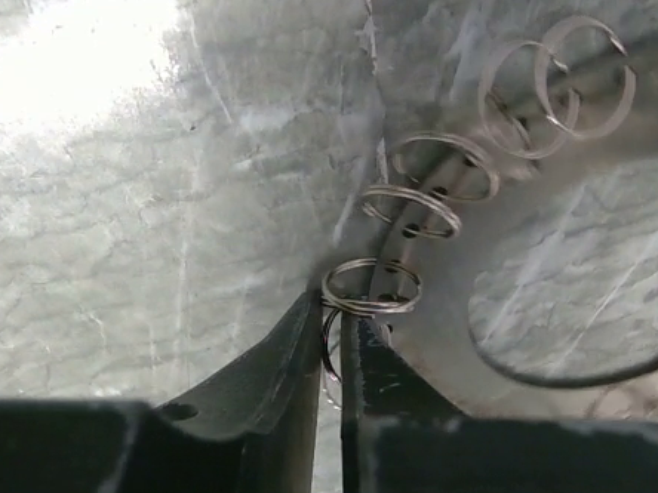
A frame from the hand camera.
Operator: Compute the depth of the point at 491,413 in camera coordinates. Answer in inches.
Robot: 7.4 in, roughly.
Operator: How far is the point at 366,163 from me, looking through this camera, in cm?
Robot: Depth: 12.6 cm.
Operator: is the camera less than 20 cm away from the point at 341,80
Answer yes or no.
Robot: yes
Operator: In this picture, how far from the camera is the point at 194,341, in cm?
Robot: 15.8 cm or so.
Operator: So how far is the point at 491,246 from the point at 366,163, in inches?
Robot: approx 1.6 in
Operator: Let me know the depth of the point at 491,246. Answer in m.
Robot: About 0.143 m.
